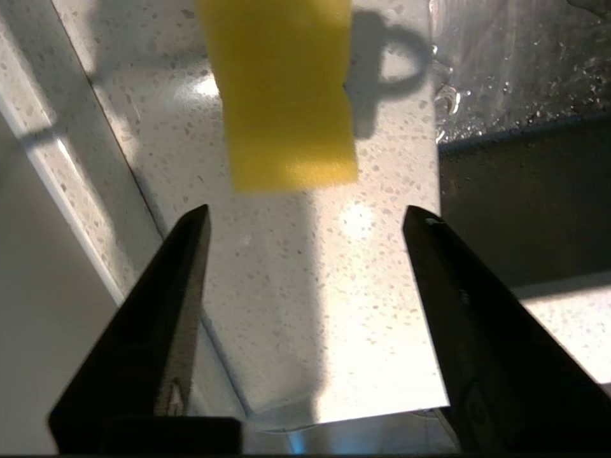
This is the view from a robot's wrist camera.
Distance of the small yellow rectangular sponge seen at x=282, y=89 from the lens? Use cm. 17.2 cm
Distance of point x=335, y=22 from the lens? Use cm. 16.0 cm
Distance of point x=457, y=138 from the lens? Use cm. 42.7 cm
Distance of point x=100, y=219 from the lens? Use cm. 17.6 cm
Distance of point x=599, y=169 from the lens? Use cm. 36.4 cm
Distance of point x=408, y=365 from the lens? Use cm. 29.9 cm
